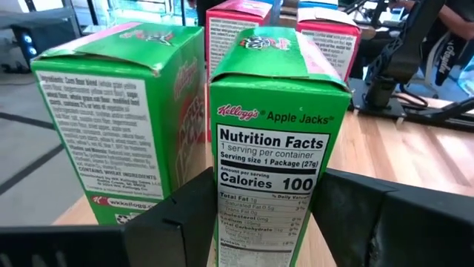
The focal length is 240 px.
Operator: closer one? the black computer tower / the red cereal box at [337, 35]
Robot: I'd say the red cereal box.
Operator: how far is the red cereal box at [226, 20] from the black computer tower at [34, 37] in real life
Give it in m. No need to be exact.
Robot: I'd say 3.20 m.
